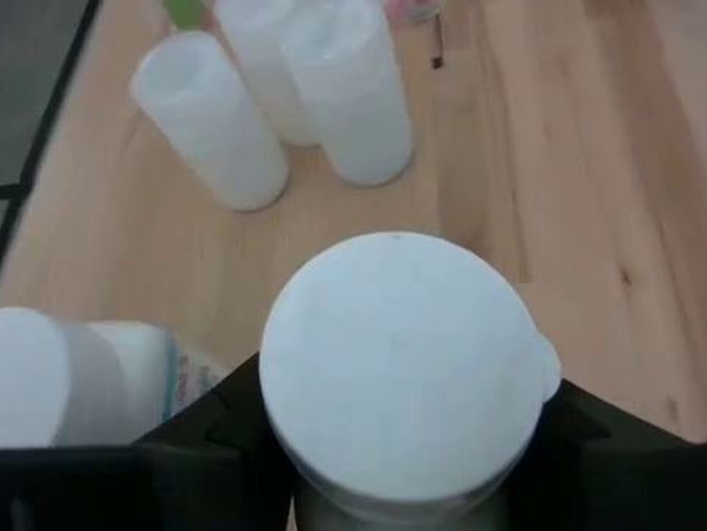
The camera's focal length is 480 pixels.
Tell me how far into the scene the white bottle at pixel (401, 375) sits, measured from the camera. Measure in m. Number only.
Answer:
0.07
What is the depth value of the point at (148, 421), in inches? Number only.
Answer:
4
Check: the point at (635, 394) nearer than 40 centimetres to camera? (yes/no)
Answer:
Yes
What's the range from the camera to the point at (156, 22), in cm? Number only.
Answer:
26
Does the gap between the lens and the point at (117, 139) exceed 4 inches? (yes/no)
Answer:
Yes
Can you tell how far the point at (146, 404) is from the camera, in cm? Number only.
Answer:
9
